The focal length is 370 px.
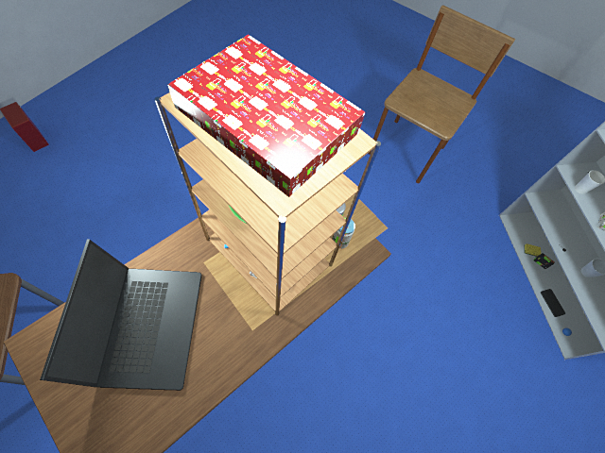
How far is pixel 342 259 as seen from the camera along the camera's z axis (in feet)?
4.072

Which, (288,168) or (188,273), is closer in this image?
(288,168)

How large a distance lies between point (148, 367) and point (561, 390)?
203.9 cm

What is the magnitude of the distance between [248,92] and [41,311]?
1899 millimetres

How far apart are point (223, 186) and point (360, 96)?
7.467 ft

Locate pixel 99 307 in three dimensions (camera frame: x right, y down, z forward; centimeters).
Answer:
(-56.0, 22.3, 101.2)

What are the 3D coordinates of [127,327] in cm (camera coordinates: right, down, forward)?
(-51.5, 29.6, 107.6)

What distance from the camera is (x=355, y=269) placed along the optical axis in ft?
4.027

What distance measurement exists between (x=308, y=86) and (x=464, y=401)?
1832 mm

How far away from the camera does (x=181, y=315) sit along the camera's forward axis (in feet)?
3.620

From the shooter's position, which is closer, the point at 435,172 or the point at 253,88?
the point at 253,88

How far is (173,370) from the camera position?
1032 millimetres

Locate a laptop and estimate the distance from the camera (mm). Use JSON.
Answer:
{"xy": [124, 326], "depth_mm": 1076}

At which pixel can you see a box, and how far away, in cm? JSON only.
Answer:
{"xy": [267, 112], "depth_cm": 62.1}

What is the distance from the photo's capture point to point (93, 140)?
2417 mm

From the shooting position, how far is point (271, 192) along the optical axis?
613 mm

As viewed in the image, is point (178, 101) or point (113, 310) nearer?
point (178, 101)

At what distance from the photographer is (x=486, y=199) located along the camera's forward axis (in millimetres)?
2433

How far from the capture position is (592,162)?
1.928m
